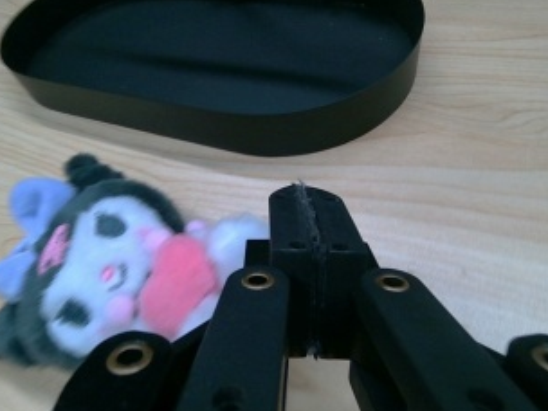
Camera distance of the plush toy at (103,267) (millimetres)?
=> 138
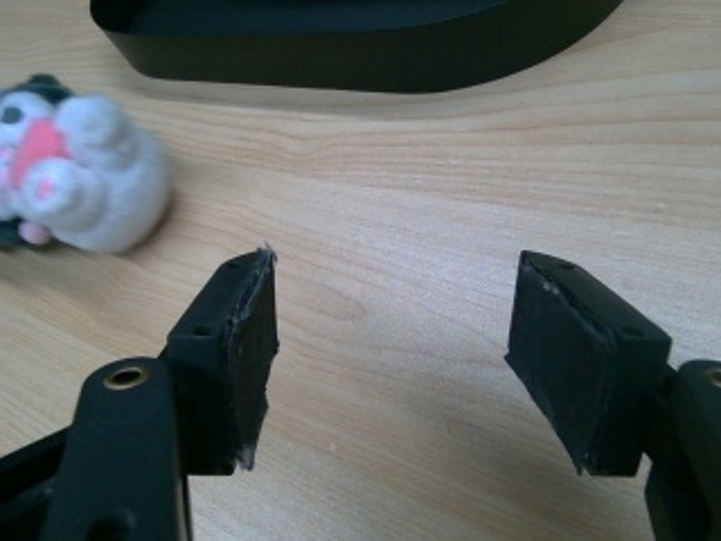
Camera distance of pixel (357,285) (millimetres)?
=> 160
